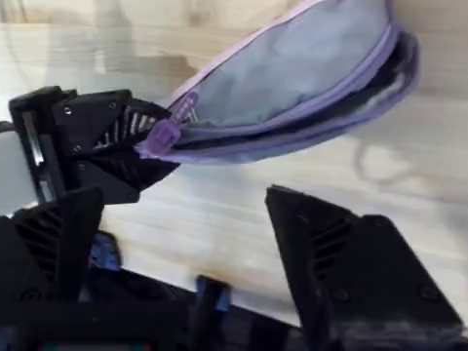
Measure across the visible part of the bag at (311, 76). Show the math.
Physical size: about 15.5 cm
Edges: (177, 161), (397, 24)
Apparent size = sqrt((397 - 177)^2 + (161 - 24)^2) = 259 px
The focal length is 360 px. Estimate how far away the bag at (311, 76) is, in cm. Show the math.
Depth = focal length * physical size / apparent size = 360 * 15.5 / 259 = 21.5 cm
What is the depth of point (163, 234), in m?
0.47
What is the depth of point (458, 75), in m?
0.24
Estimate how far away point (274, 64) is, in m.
0.23
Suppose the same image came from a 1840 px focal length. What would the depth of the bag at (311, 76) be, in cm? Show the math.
Depth = focal length * physical size / apparent size = 1840 * 15.5 / 259 = 110.1 cm
